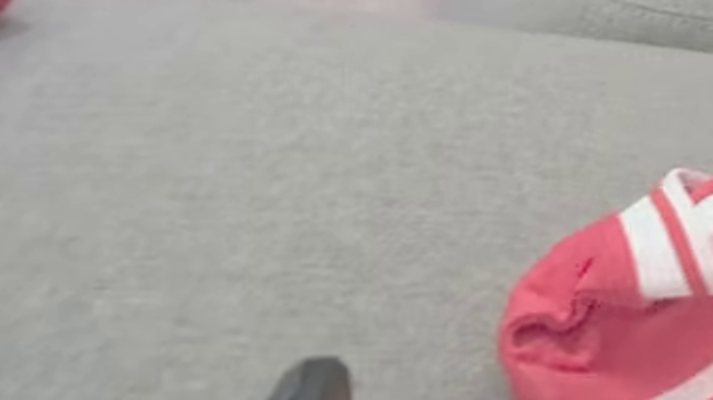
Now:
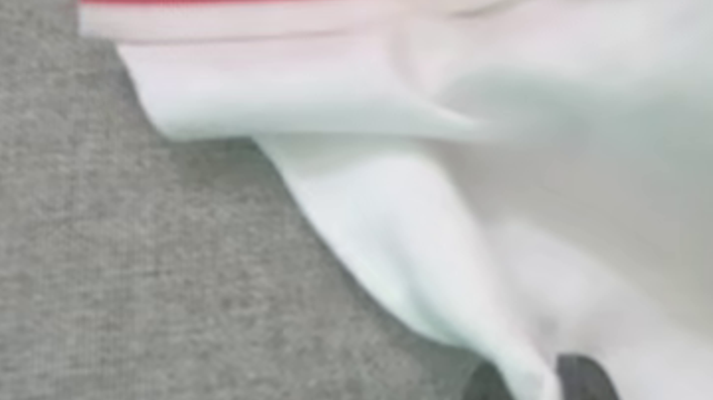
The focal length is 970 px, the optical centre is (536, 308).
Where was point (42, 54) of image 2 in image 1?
[385, 281]
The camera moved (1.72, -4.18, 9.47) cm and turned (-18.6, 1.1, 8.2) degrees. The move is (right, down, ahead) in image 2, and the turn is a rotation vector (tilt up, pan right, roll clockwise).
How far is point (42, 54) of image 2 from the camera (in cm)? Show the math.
In image 1: (385, 281)
Lens distortion: small
With the camera's turn undone = (385, 281) rotated by (18.6, -1.1, -8.2) degrees = (330, -23)
Disparity in x = 330 - 42 = 288 px
Pixels from centre = 330 - 536 = -206 px
Depth = (focal length * move right - pixels from centre * move ahead) / disparity = (970 * 1.72 - (-206) * 9.47) / 288 = (1668.4 - (-1950.82)) / 288 = 3619.22 / 288 = 12.6 cm
